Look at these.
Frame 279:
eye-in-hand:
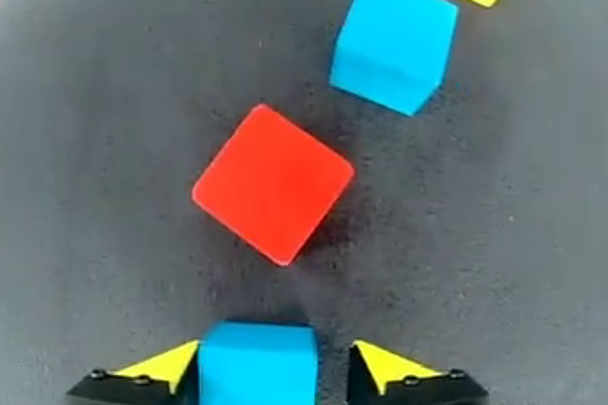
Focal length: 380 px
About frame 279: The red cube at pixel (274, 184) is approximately 1 inch in width.
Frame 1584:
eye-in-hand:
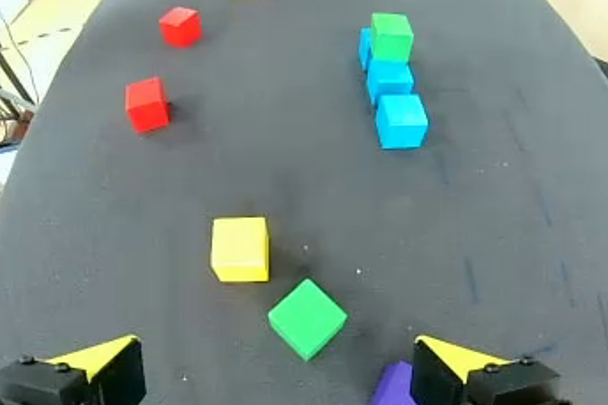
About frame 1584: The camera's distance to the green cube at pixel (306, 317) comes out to 7 inches.
